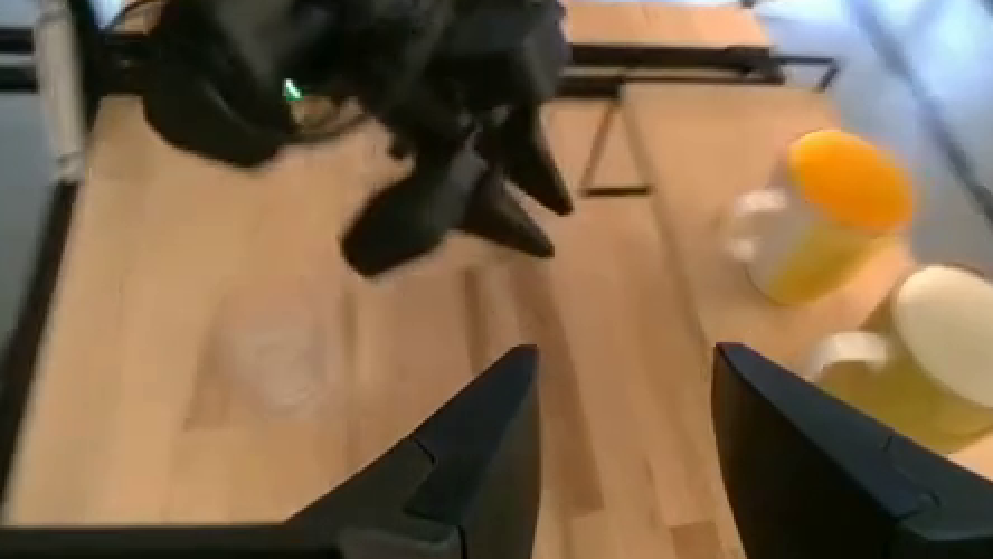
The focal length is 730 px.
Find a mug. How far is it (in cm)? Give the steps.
Pixel: (949, 347)
Edges: (885, 301), (988, 433)
Span in the image = sqrt((988 - 885)**2 + (433 - 301)**2) = 167 px
True span ~ 8.0 cm
Depth = focal length * true span / span in the image = 730 * 8.0 / 167 = 35.0 cm
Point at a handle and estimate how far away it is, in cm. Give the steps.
Pixel: (850, 347)
Edges: (807, 360), (886, 346)
Span in the image = sqrt((886 - 807)**2 + (360 - 346)**2) = 80 px
True span ~ 4.1 cm
Depth = focal length * true span / span in the image = 730 * 4.1 / 80 = 37.4 cm
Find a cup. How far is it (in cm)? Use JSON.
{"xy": [810, 224], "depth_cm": 44.0}
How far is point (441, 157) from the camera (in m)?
0.342
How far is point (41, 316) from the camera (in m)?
0.551
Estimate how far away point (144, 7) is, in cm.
76.6
